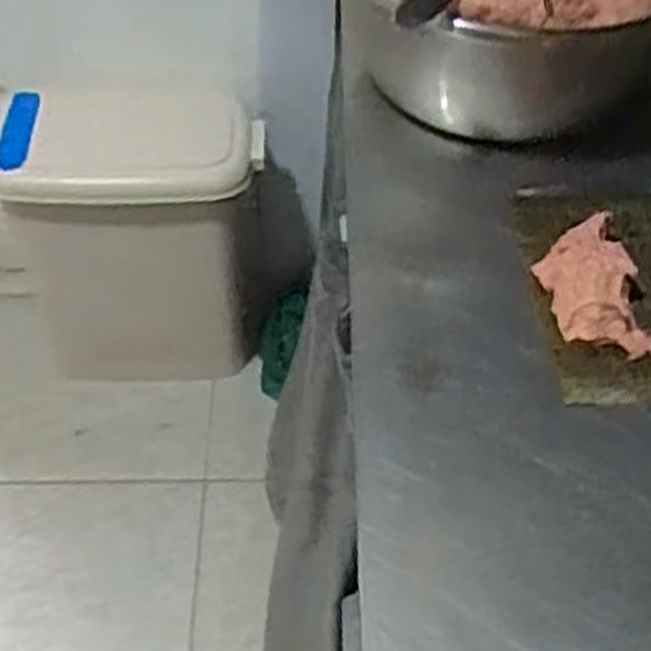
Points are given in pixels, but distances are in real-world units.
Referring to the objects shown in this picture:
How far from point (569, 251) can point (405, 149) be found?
0.19m

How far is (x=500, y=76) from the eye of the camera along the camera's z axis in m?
0.72

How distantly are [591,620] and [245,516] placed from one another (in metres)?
1.03

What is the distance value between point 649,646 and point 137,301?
4.365 ft

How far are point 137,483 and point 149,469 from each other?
3.0cm

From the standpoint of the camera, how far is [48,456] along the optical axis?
5.251 ft

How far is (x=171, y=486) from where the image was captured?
61.65 inches

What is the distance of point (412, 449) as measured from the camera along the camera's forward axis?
0.59 meters

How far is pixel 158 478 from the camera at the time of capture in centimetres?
157.7

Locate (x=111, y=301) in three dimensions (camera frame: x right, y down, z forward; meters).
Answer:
(-0.344, -0.038, 1.735)

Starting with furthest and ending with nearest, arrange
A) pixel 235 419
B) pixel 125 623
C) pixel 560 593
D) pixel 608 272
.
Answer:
1. pixel 235 419
2. pixel 125 623
3. pixel 608 272
4. pixel 560 593

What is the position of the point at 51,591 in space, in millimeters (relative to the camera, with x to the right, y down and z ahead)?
(-368, 361, 1446)

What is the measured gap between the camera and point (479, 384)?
62.9 cm

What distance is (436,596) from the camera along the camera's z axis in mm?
526

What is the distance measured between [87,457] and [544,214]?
1050mm

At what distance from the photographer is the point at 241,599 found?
139.1cm

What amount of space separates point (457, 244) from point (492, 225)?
0.03 metres

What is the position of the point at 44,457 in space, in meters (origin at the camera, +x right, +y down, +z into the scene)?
(-0.414, 0.197, 1.596)

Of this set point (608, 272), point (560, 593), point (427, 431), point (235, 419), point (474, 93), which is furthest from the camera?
point (235, 419)

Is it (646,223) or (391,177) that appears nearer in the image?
(646,223)

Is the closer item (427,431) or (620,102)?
(427,431)

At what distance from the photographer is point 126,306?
1740 mm

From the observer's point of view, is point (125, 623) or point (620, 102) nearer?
point (620, 102)
